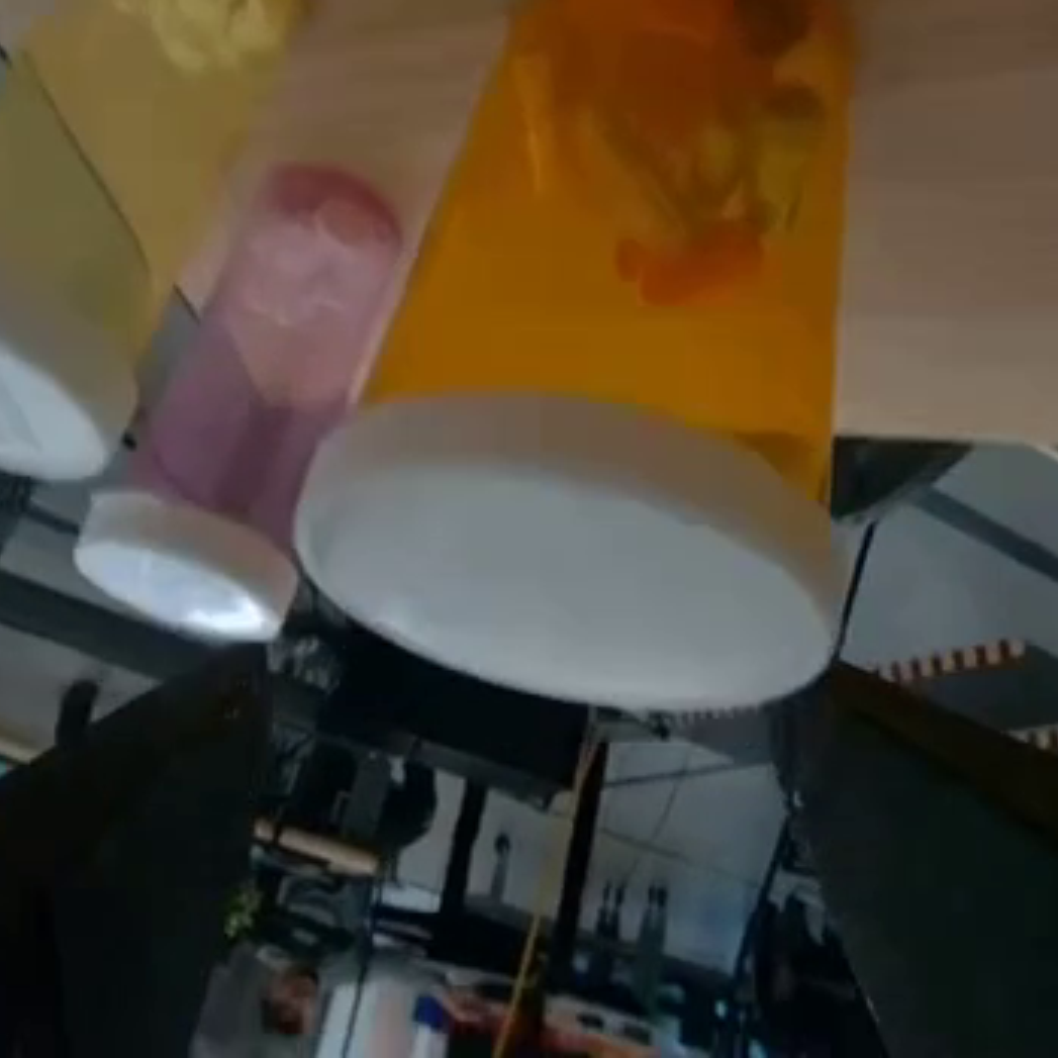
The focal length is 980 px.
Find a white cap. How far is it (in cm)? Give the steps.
Pixel: (559, 541)
Opposite edges: (298, 508), (838, 589)
Size in pixels = √((838 − 298)² + (589 − 508)²) = 546 px
Real size ≈ 4.0 cm
Distance from the camera = focal length × real size ÷ size in pixels = 980 × 4.0 ÷ 546 = 7.2 cm
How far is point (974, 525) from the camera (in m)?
1.87
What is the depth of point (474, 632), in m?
0.08
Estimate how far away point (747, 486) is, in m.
0.07
